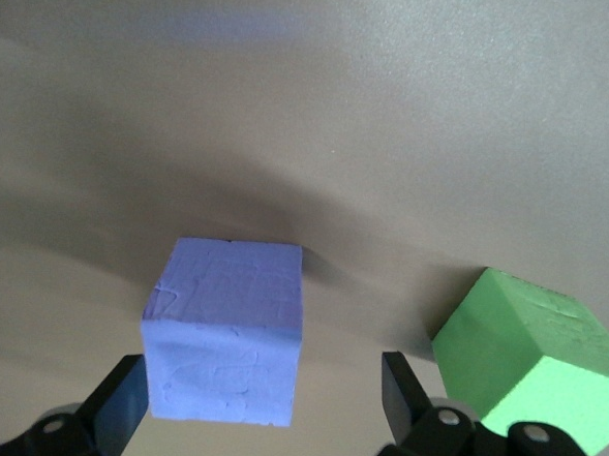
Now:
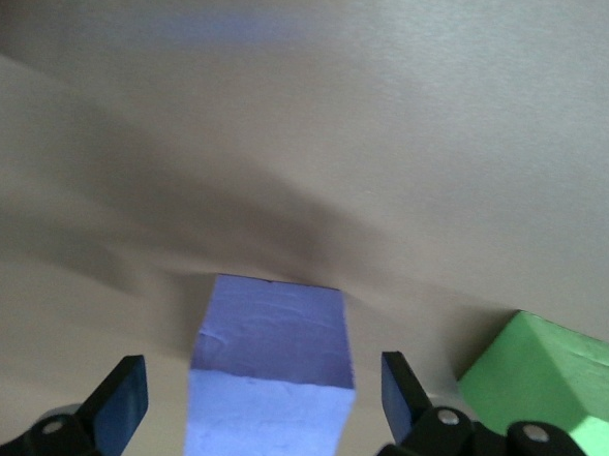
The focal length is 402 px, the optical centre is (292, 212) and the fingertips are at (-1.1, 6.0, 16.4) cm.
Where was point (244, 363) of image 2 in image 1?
[195, 311]
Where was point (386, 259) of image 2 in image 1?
[357, 226]
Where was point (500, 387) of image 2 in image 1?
[468, 340]
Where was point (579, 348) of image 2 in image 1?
[542, 301]
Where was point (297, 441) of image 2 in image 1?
[255, 385]
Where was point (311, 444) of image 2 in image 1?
[269, 387]
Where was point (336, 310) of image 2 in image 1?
[293, 263]
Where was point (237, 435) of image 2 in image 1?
[197, 384]
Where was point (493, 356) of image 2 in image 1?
[463, 312]
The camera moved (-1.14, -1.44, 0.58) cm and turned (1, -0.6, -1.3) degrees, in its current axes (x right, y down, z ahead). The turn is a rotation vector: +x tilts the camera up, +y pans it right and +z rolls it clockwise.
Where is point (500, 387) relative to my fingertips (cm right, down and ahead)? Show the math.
In image 1: (468, 340)
Lens distortion: small
Corrected for the turn = (468, 340) rotated by (-1, 0.6, 1.3) degrees = (471, 352)
Shift in y = 352 - 387 = -35 px
Pixels from centre = 352 - 212 = 140 px
Depth = (focal length * move down - pixels from centre * move ahead) / shift = (402 * (-1.44) - 140 * 0.58) / (-35) = (-578.88 - 81.2) / (-35) = -660.08 / (-35) = 18.9 cm
Right of the camera ≈ 10.0 cm
Down from the camera ≈ 8.3 cm
Offset = (right, down, depth) - fingertips = (10.0, 8.3, 18.9) - (-1.1, 6.0, 16.4) = (11.1, 2.3, 2.5) cm
Between the fingers? no
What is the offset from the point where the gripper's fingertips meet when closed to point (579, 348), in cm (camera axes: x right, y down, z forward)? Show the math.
In image 1: (542, 301)
Lens distortion: small
Corrected for the turn = (542, 301) rotated by (-1, 0.6, 1.3) degrees = (547, 315)
Shift in y = 315 - 348 = -33 px
Pixels from centre = 315 - 212 = 103 px
Depth = (focal length * move down - pixels from centre * move ahead) / shift = (402 * (-1.44) - 103 * 0.58) / (-33) = (-578.88 - 59.74) / (-33) = -638.62 / (-33) = 19.4 cm
Right of the camera ≈ 14.1 cm
Down from the camera ≈ 6.7 cm
Offset = (right, down, depth) - fingertips = (14.1, 6.7, 19.4) - (-1.1, 6.0, 16.4) = (15.2, 0.7, 3.0) cm
Between the fingers? no
